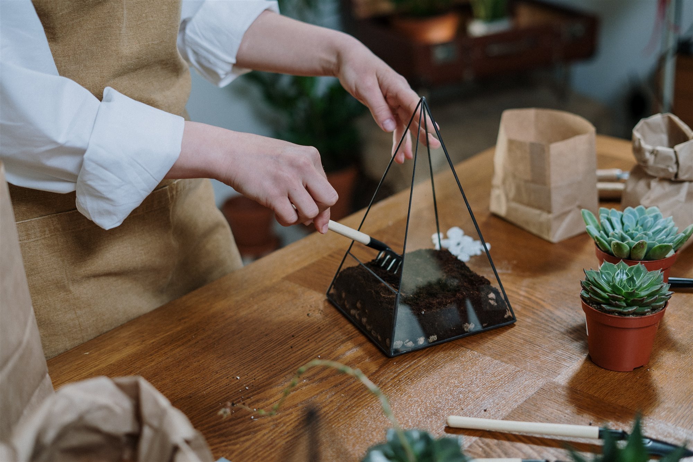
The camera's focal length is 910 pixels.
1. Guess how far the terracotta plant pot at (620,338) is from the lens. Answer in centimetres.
78.2
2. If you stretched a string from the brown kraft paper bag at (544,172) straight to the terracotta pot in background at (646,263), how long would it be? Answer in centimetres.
18.6
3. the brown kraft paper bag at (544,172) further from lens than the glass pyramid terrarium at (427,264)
Yes
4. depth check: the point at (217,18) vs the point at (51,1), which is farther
point at (217,18)
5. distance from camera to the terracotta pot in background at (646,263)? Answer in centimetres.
85.7
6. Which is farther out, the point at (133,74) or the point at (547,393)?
point at (133,74)
